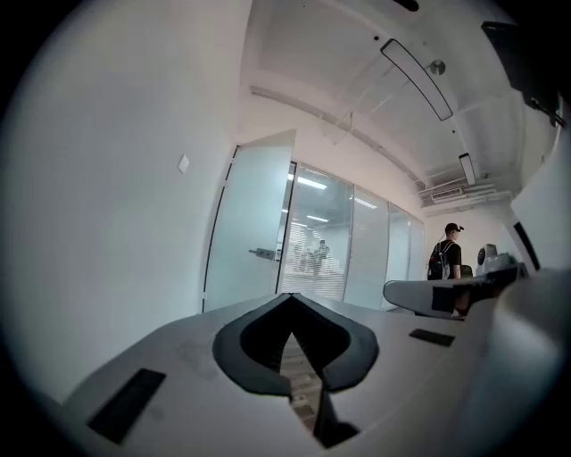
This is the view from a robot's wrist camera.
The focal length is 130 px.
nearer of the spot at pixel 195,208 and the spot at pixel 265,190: the spot at pixel 195,208
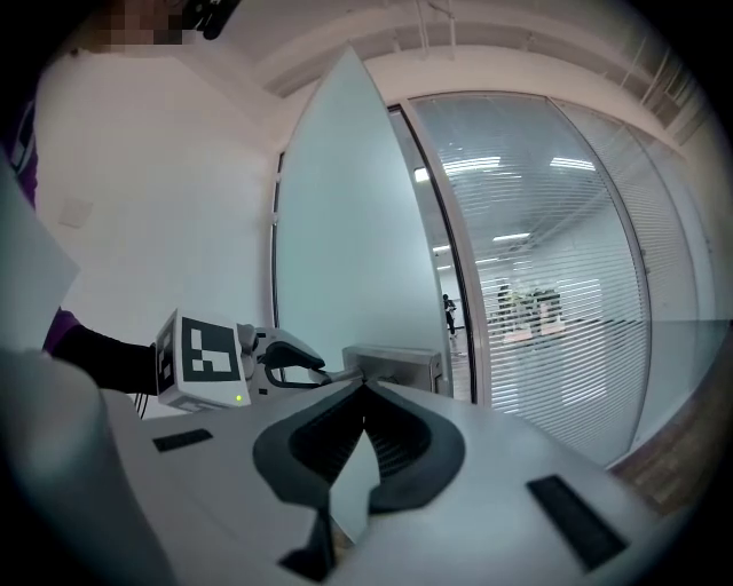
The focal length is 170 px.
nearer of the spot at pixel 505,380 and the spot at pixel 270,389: the spot at pixel 270,389
